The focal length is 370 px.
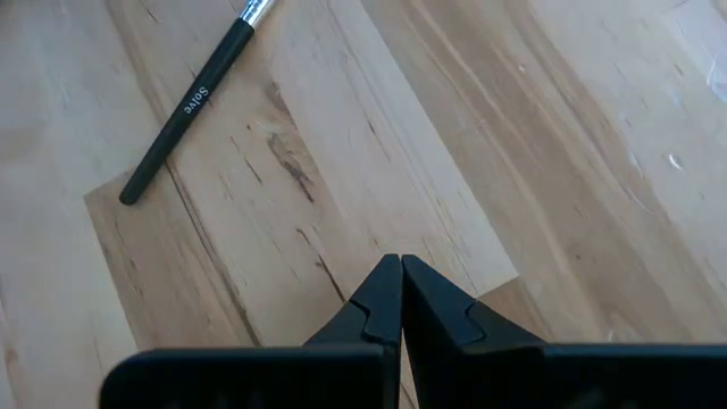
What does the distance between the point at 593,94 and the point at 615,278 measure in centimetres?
6.4

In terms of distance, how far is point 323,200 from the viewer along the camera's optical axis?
0.443 ft

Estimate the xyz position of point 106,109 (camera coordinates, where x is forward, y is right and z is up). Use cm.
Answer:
(15.2, -10.9, 4.0)

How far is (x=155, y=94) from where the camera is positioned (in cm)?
15.0

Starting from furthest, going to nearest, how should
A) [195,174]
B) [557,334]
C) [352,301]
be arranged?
[195,174]
[557,334]
[352,301]

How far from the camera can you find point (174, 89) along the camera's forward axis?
0.490ft

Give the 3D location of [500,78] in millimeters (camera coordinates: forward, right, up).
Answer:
(134, 48, 46)

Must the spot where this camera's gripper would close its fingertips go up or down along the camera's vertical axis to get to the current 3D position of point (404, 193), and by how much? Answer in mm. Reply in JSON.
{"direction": "up", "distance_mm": 23}

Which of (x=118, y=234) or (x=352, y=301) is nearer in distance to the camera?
(x=352, y=301)

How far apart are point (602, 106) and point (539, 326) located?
7.9cm

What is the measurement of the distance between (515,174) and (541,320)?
50mm

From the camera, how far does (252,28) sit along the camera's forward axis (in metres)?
0.144

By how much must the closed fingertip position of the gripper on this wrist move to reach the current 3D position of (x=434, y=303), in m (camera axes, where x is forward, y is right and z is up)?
(-0.034, 0.003, -0.001)

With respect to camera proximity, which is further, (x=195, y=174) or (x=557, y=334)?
(x=195, y=174)

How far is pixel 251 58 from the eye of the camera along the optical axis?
0.483ft

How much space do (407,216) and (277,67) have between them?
0.255 ft

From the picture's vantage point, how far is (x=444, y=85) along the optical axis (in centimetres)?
13.6

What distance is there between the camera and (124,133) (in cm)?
14.9

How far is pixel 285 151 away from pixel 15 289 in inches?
4.76

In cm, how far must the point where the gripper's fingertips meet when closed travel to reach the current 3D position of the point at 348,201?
3.7

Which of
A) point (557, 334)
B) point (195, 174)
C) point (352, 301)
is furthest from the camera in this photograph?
point (195, 174)

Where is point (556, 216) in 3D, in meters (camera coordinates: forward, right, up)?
(0.125, 0.063, -0.003)

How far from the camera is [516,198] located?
12.7 centimetres

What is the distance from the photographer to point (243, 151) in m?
0.142

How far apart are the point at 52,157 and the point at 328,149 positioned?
11.7 centimetres

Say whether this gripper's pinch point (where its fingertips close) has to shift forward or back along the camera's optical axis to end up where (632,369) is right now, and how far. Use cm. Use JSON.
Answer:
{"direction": "back", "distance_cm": 7.4}

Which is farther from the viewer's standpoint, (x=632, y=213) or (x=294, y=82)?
(x=294, y=82)
